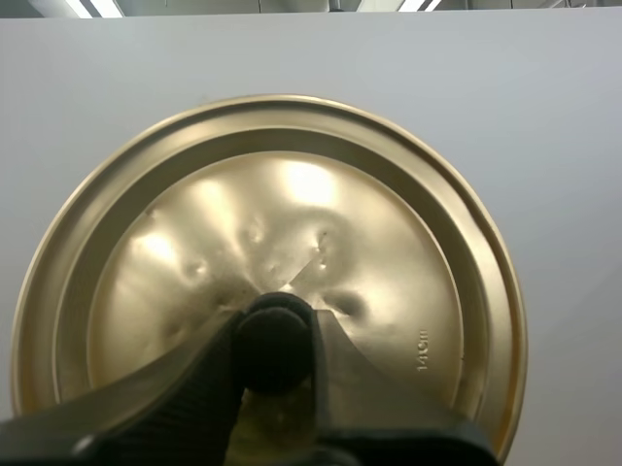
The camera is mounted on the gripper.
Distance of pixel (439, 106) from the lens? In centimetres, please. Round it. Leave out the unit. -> 42
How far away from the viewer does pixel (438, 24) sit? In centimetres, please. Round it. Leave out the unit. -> 41
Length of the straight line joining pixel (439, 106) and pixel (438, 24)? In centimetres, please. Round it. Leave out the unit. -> 9
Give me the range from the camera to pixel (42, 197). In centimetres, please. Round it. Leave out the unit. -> 38
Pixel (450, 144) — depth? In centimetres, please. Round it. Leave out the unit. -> 43
